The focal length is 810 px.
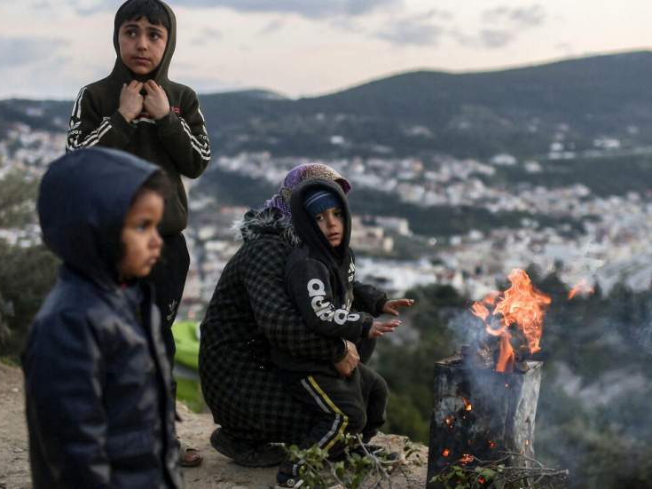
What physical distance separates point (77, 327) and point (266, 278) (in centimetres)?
194

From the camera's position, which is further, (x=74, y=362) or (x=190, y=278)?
(x=190, y=278)

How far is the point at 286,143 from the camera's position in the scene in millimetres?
66926

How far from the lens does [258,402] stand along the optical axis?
4389 mm

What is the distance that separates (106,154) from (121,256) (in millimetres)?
299

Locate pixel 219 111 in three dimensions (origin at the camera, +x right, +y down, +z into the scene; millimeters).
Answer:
(-8326, -10425, 63717)

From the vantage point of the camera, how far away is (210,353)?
4.54 metres

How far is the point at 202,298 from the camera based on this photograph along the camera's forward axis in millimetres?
33096

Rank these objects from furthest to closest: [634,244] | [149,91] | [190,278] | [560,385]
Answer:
1. [634,244]
2. [190,278]
3. [560,385]
4. [149,91]

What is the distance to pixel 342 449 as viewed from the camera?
4386mm

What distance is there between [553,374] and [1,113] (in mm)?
21432

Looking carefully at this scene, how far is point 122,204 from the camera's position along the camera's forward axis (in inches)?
88.6

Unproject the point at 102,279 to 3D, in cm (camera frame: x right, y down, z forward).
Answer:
(-64, 10, 235)

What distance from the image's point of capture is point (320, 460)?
3.92 metres

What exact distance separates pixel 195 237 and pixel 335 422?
130ft

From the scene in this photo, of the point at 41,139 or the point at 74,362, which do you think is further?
the point at 41,139

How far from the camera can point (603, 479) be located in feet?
35.8

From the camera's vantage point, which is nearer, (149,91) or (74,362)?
(74,362)

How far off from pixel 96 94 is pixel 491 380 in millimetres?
2465

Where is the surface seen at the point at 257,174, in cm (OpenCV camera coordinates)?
(-459, -472, 5466)

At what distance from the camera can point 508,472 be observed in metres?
4.07

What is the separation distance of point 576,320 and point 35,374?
821 inches

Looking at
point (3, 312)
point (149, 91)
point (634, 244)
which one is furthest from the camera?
point (634, 244)
